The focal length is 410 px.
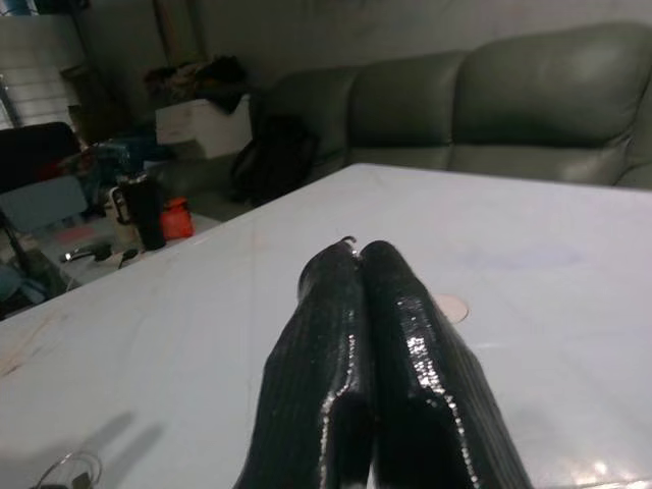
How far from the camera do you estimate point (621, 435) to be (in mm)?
228

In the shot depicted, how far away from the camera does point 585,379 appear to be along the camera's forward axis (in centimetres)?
26.6

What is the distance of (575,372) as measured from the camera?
0.892ft

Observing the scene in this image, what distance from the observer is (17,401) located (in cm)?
31.7

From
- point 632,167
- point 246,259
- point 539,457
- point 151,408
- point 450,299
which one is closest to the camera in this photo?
point 539,457

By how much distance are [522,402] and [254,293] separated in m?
0.26

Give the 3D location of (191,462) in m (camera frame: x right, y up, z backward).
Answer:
(-0.080, -0.132, -0.244)

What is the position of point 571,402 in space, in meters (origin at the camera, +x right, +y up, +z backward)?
(0.150, -0.100, -0.251)

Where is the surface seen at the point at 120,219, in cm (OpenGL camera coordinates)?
(-60.9, 6.0, -122.5)

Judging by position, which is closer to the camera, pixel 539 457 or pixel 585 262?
pixel 539 457

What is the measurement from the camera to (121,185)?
3.874ft

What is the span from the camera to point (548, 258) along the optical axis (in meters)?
0.41

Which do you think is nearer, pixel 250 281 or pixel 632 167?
pixel 250 281

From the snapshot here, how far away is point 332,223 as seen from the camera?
0.58m

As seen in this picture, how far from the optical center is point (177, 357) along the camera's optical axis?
34.0cm

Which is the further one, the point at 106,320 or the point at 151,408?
the point at 106,320

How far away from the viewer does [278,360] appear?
6.4cm

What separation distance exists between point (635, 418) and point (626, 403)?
1.0 cm

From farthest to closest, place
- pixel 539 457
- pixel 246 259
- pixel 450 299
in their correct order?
pixel 246 259 > pixel 450 299 > pixel 539 457

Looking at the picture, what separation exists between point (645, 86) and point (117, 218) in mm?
1531

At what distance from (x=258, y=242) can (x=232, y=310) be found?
0.16 m

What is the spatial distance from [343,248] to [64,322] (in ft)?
1.41

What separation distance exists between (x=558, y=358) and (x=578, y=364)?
1.2 centimetres
